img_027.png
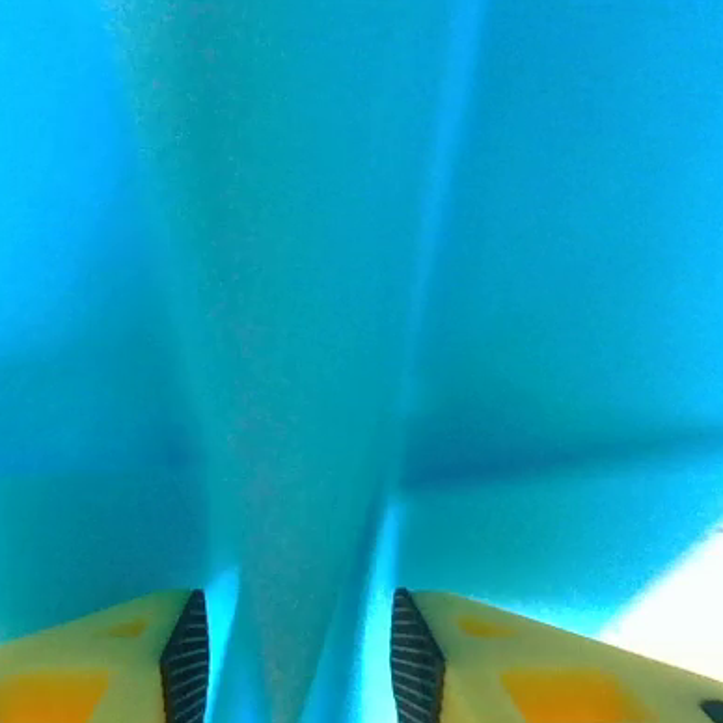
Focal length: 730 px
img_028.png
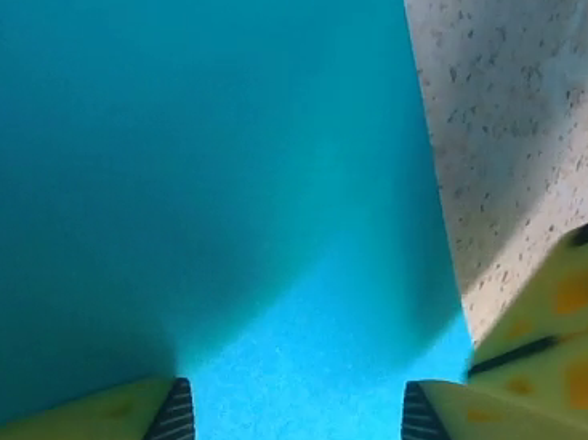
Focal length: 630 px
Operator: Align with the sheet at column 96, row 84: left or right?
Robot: left
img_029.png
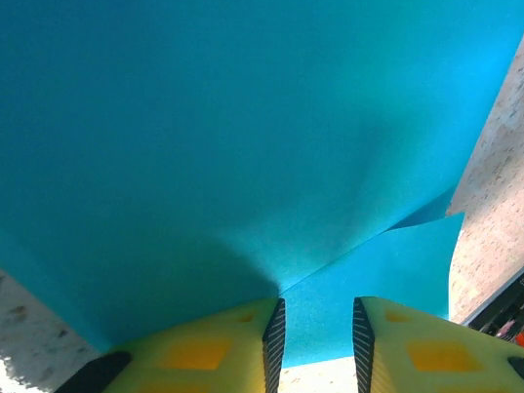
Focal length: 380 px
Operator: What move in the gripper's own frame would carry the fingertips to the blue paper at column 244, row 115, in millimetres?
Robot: left: 11 mm, up: 55 mm, back: 15 mm
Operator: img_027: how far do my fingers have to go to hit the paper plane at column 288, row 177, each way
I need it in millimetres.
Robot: left: 2 mm, up: 52 mm, forward: 20 mm
